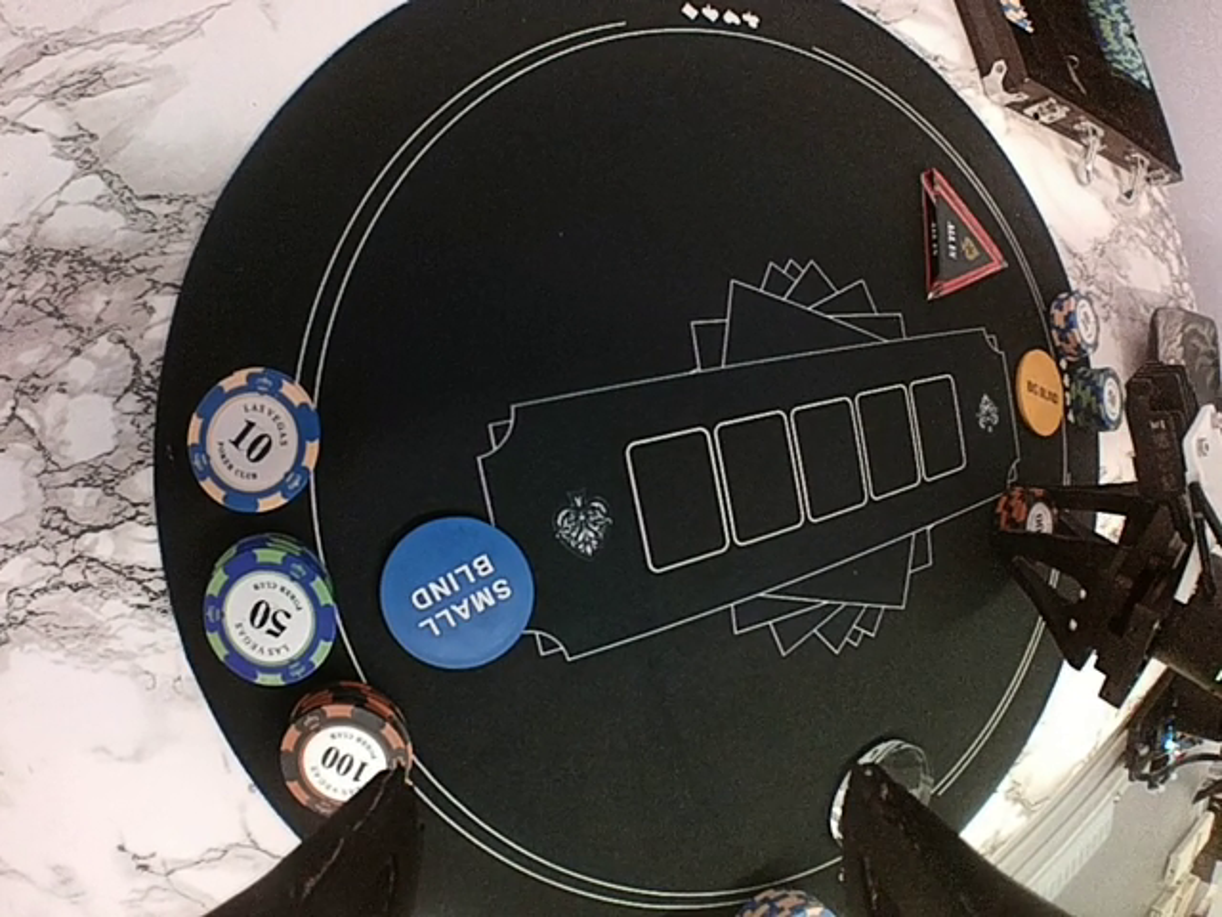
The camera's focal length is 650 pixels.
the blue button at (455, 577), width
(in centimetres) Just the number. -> 4.9
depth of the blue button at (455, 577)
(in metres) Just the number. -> 0.194
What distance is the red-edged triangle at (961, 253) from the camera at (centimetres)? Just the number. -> 28.1
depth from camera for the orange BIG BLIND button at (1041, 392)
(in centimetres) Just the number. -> 30.9
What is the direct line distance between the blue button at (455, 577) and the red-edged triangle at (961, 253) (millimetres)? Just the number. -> 278
